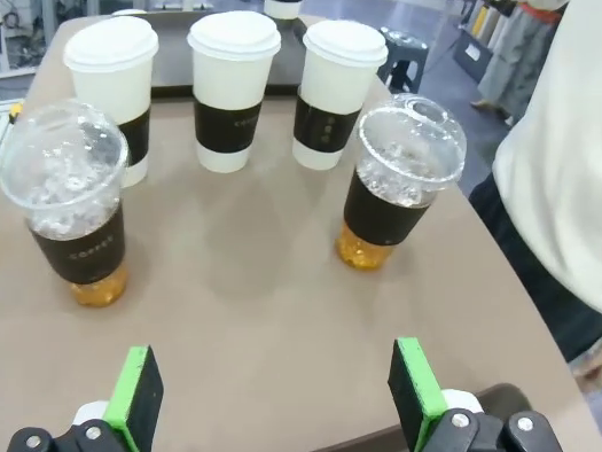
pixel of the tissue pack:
no tissue pack in this image
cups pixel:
(231, 88)
